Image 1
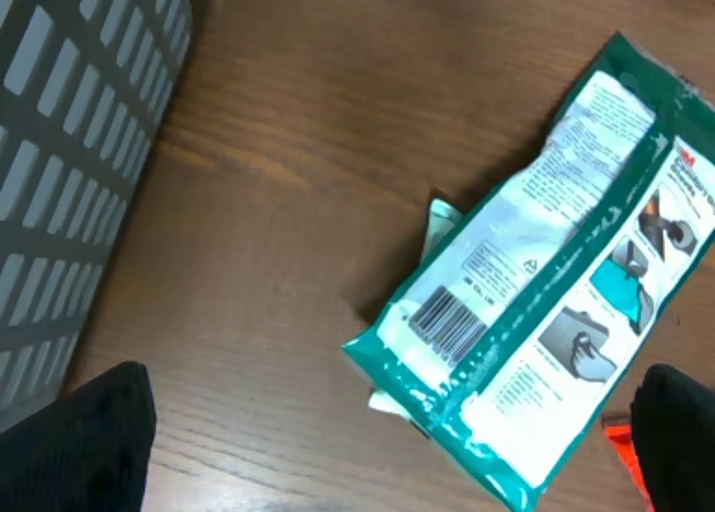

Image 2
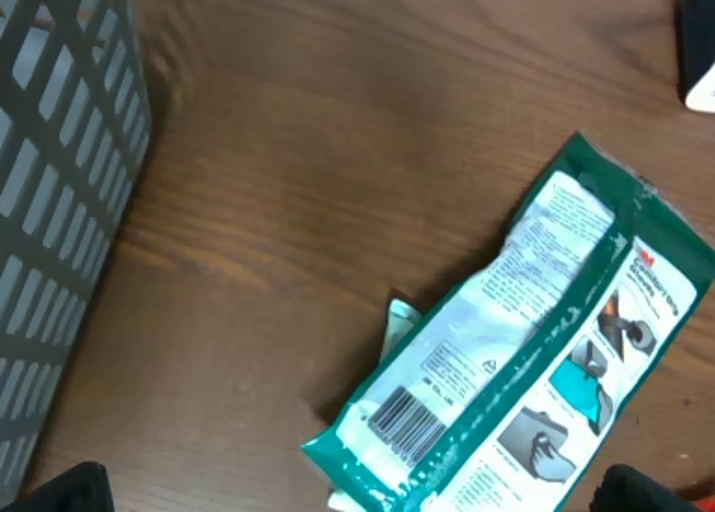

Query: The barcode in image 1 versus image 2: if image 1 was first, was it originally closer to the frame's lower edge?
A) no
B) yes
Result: A)
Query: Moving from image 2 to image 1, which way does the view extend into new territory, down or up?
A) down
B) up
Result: A)
